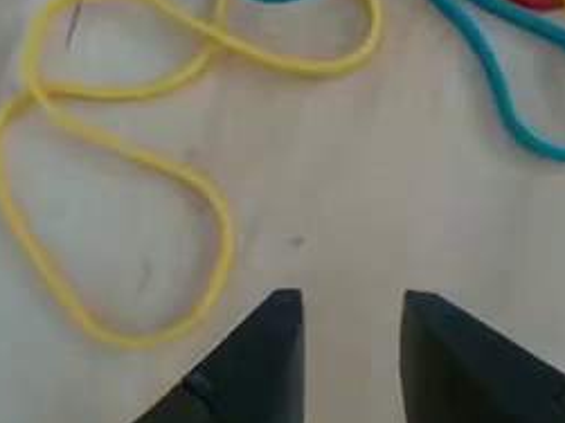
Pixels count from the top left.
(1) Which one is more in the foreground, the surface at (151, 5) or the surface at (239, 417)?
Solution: The surface at (239, 417)
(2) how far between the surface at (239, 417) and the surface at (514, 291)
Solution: About 93 mm
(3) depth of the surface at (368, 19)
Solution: About 156 mm
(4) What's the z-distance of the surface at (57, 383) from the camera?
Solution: About 143 mm
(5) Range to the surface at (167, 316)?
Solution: About 145 mm
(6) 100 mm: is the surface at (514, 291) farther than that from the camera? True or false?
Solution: True
